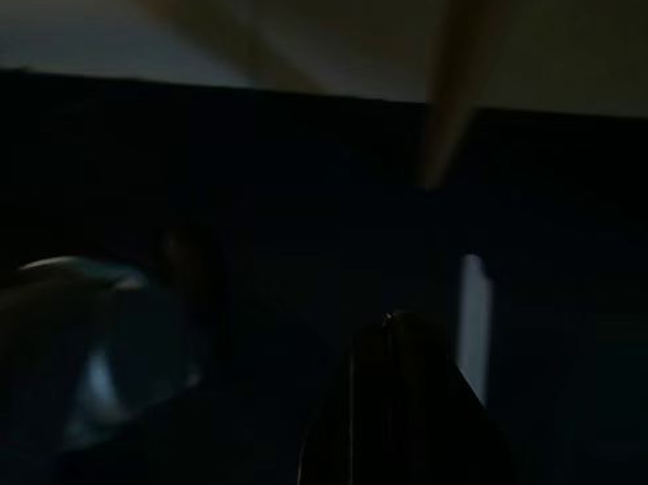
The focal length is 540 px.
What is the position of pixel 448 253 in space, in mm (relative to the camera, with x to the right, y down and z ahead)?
(140, 12, 604)

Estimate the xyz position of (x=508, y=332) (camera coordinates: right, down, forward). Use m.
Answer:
(0.209, 0.102, 0.607)

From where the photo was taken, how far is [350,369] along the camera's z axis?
8.7cm

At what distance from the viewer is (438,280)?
60.4 cm

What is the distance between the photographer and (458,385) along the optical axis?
0.272 feet

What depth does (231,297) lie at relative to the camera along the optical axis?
0.60 meters

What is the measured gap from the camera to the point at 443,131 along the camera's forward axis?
426mm

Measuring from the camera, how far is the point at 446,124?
411 millimetres

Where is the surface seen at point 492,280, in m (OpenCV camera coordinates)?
(0.191, 0.043, 0.606)

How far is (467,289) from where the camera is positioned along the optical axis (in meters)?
0.60

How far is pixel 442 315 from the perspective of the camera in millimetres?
606

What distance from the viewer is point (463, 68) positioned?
0.32m
